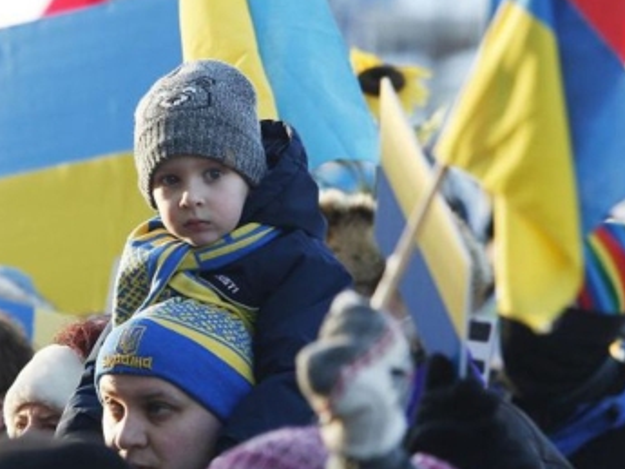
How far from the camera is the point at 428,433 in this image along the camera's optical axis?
7157mm

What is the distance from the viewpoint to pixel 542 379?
12759 millimetres

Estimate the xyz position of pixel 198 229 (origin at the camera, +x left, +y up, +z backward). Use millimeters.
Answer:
(211, 10, -9608)

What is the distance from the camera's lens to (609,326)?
12796 mm

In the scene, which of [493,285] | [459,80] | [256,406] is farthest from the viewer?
[459,80]

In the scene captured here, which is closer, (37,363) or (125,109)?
(37,363)

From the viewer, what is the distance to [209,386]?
351 inches

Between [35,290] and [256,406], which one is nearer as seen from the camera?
[256,406]

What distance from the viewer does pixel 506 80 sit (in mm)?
8053

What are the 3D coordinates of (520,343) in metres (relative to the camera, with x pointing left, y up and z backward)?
(-0.52, -0.27, -12.88)

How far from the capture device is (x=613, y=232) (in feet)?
44.7

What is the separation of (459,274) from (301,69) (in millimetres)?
4035

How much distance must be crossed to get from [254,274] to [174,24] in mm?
4367

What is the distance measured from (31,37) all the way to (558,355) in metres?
1.98

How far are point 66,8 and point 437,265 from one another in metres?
8.11

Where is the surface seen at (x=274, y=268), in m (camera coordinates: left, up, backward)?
(0.07, -0.06, -9.32)

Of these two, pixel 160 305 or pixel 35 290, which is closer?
pixel 160 305

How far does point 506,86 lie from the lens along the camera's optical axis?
8.05m

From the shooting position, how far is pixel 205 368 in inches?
352

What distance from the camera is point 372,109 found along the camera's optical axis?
14.0 m

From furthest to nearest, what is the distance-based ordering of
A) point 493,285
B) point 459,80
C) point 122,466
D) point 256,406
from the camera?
1. point 459,80
2. point 493,285
3. point 256,406
4. point 122,466

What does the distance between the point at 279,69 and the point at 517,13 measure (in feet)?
12.0

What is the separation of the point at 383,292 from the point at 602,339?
18.1 feet
